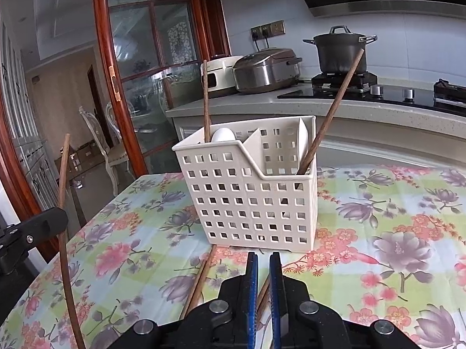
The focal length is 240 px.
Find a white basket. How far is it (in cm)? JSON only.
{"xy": [249, 198], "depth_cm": 26.0}
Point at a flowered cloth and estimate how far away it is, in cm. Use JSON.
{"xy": [411, 249], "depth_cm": 25.6}
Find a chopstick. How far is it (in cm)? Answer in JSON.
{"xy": [314, 146], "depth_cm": 24.7}
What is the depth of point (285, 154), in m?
0.301
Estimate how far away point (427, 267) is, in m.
0.226
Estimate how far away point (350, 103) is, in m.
0.585
